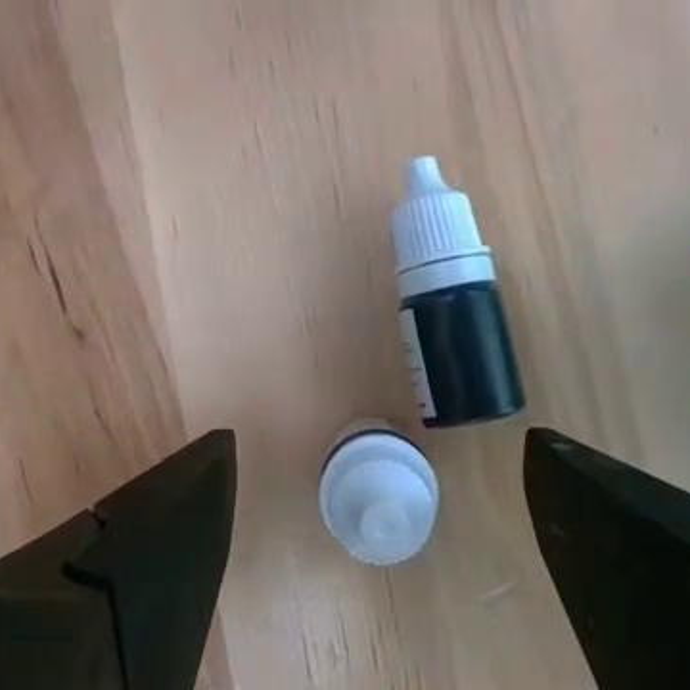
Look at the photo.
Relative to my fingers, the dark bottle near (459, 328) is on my right.
